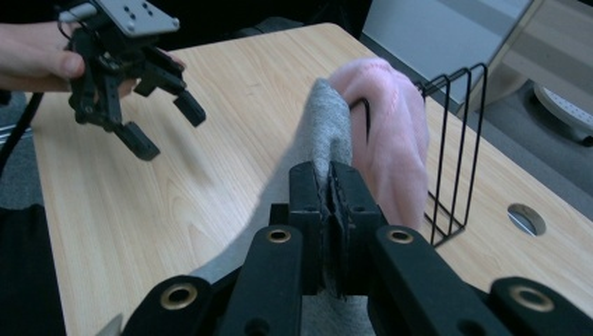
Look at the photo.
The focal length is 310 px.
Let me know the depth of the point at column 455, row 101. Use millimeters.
around 1486 mm
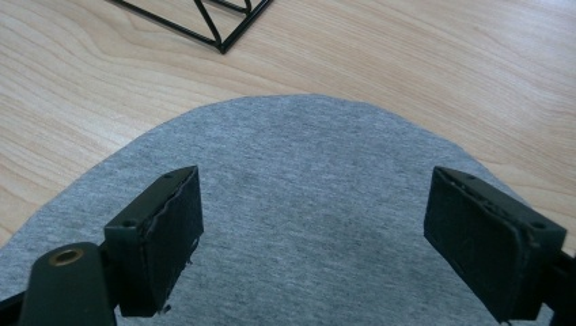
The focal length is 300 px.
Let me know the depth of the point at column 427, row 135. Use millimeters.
around 146 mm
